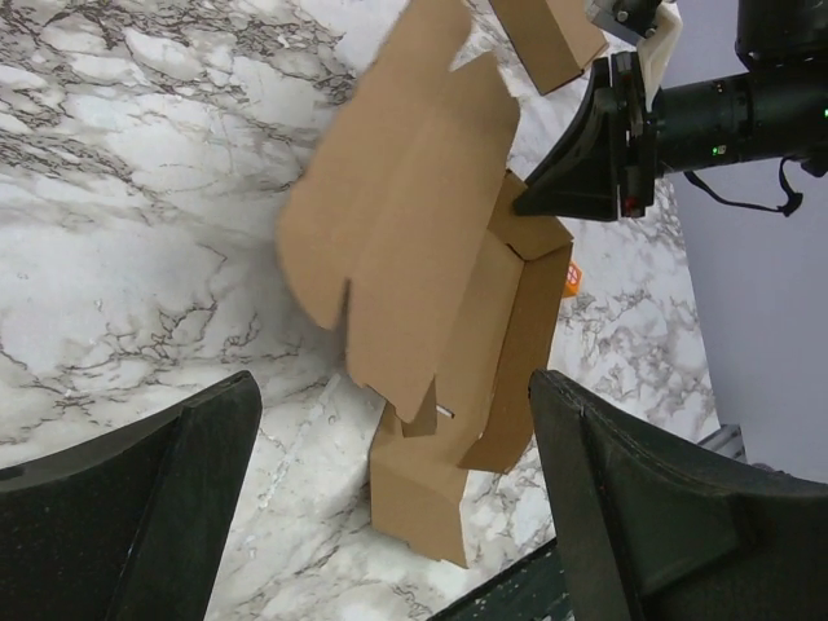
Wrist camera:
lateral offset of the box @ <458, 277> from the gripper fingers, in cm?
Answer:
Right 3 cm.
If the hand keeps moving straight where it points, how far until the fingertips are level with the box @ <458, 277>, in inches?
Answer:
6 in.
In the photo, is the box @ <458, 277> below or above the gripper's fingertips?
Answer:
Above.
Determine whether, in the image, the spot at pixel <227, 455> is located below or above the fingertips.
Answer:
Below.
